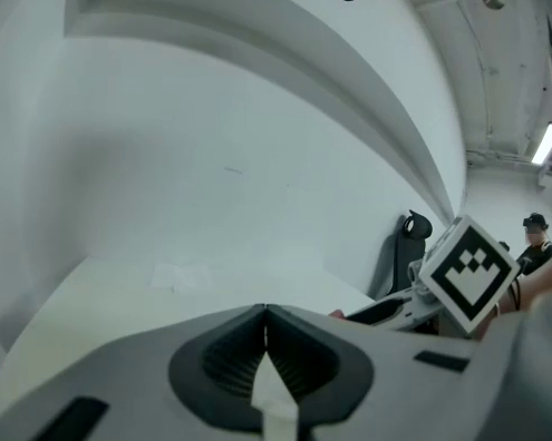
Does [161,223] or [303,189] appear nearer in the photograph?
[161,223]

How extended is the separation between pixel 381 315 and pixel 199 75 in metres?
0.58

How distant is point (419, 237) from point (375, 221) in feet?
1.85

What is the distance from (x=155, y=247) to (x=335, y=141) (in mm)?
636

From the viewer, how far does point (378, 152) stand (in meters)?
0.69

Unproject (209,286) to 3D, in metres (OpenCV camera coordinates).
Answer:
(-0.149, 0.149, 0.346)

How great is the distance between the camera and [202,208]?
1.274 ft

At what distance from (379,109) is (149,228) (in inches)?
35.41

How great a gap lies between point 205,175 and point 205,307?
11.51 inches

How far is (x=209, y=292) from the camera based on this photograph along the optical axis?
0.33m

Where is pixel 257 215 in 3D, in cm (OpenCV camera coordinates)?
(-5.3, -1.4, 46.7)

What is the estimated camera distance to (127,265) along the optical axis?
0.31m

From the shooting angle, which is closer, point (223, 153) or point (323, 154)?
point (223, 153)

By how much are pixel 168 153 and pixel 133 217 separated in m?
0.17

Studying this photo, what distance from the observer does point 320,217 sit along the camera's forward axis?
0.59m

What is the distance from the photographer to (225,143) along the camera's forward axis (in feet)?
1.25

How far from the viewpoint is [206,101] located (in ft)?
1.09

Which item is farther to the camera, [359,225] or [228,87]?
[359,225]

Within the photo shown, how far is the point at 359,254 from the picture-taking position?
31.24 inches

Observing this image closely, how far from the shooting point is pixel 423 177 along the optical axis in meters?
1.08

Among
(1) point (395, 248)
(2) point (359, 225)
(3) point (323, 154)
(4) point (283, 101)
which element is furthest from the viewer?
(1) point (395, 248)

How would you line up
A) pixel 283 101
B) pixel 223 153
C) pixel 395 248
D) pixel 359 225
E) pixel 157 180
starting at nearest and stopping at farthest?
pixel 157 180, pixel 223 153, pixel 283 101, pixel 359 225, pixel 395 248

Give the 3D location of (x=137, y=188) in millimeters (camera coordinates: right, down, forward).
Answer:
(-305, -72, 304)
